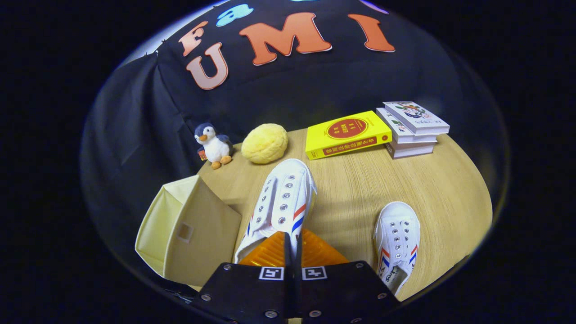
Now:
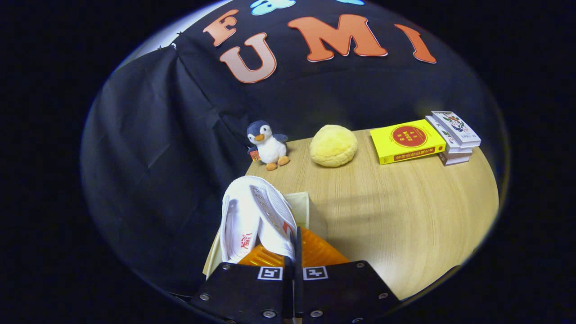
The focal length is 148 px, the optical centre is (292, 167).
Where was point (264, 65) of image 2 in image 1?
[219, 73]
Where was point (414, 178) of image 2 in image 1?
[346, 174]
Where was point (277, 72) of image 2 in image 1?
[229, 78]
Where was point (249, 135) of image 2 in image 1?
[195, 135]
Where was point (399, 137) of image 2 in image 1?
[335, 129]
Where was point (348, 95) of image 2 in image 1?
[292, 94]
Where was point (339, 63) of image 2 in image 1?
[283, 63]
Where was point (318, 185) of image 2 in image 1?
[245, 182]
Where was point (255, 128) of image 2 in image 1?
[200, 129]
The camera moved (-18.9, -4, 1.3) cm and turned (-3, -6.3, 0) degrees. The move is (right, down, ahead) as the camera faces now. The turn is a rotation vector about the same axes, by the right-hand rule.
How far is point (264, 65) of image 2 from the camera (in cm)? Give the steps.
Match in image 1: (219, 73)
Lens distortion: too large to triangulate
Depth by eye: about 54.0 cm
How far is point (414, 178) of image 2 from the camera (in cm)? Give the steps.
Match in image 1: (346, 174)
Lens distortion: too large to triangulate
Depth by eye: about 33.9 cm
